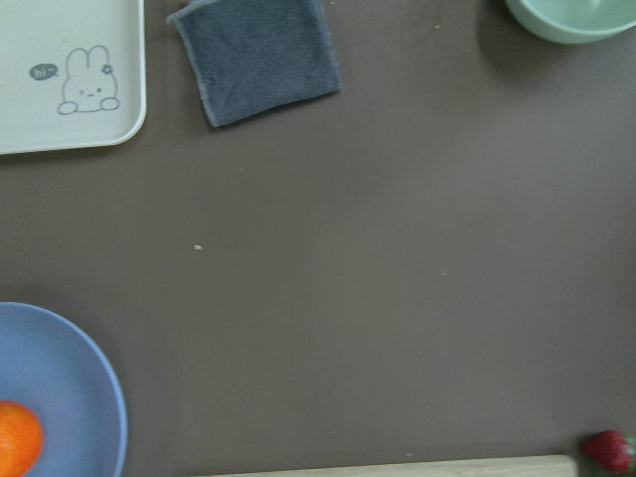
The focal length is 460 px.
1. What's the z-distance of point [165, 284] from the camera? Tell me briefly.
The depth of point [165, 284] is 0.414 metres.
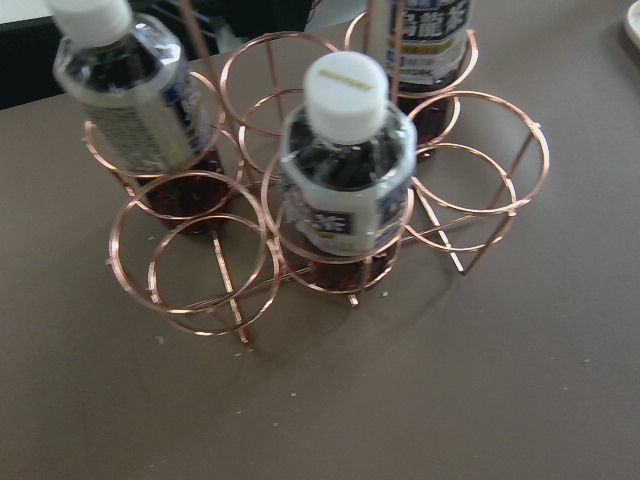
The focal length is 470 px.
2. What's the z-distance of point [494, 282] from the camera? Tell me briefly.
The depth of point [494, 282] is 0.389 metres.
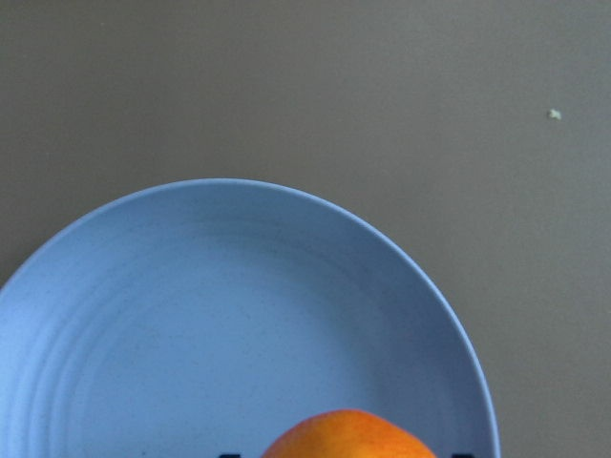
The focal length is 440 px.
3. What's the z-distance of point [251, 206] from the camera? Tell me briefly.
The depth of point [251, 206] is 0.199 metres.
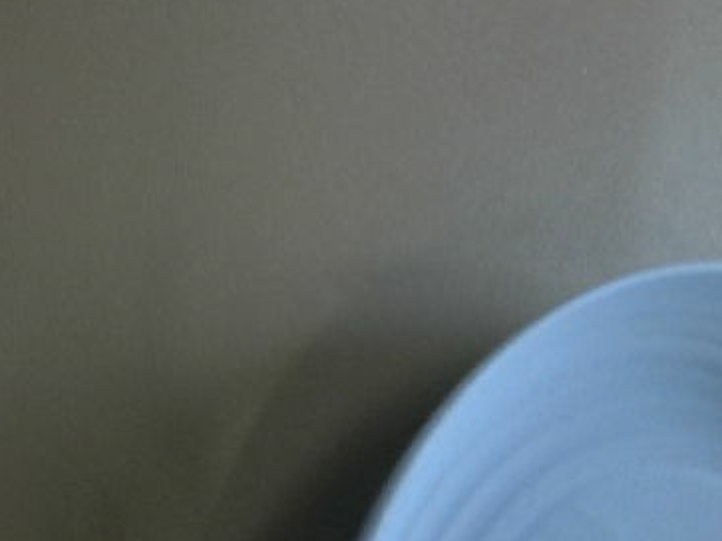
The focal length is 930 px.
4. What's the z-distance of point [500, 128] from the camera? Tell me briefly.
The depth of point [500, 128] is 0.234 metres.
